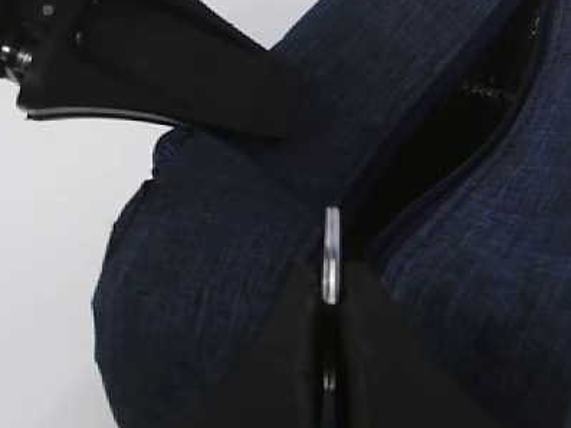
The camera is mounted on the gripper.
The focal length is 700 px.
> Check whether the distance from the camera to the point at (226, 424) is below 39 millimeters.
no
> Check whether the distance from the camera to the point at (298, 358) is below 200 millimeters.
yes
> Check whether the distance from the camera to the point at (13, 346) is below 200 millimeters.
no
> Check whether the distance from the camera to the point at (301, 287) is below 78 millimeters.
no
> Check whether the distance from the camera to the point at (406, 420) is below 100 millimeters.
yes
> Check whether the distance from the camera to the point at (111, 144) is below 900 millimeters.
yes
